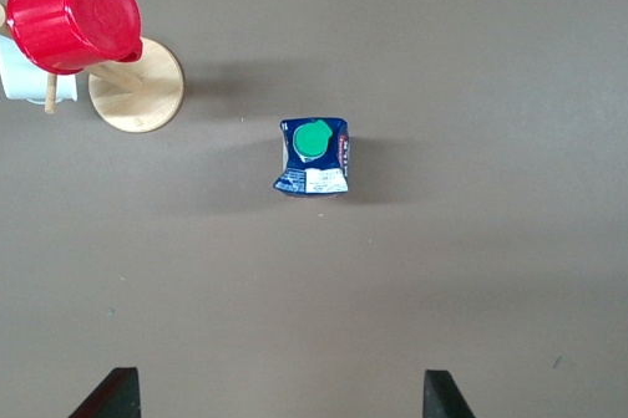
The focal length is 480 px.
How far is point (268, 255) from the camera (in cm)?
66.3
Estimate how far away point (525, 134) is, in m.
0.640
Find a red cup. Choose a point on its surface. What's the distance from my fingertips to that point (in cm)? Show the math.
Where the fingertips would meet: at (281, 399), depth ≈ 16.4 cm
Red cup: at (74, 19), depth ≈ 34.9 cm
Ahead = object depth - fingertip depth = 34.9 - 16.4 = 18.5 cm
Right of the fingertips ≈ -16.3 cm
Down from the fingertips ≈ -20.7 cm
Total distance = sqrt(ahead^2 + right^2 + down^2) = sqrt(18.5^2 + (-16.3)^2 + (-20.7)^2) = 32.2 cm
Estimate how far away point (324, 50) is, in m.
0.636
